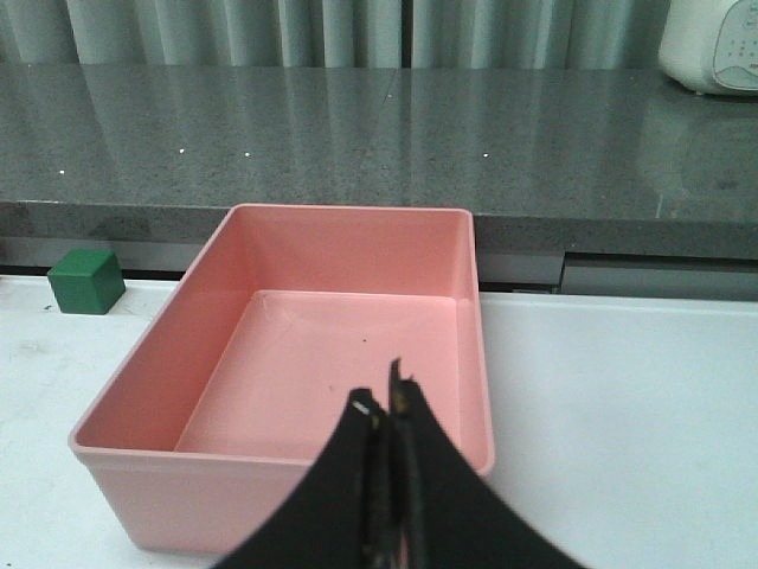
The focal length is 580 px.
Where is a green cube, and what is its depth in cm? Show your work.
Position in the image: (85, 281)
Edges: (86, 249), (86, 313)
Apparent size = 313 - 249 = 64 px
Actual size: about 6.8 cm
Depth = focal length * actual size / apparent size = 580 * 6.8 / 64 = 61.6 cm
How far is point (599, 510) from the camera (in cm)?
40.2
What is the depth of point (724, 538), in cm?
38.2
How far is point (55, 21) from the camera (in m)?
1.185
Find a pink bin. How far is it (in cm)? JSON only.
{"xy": [293, 311], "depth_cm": 59.8}
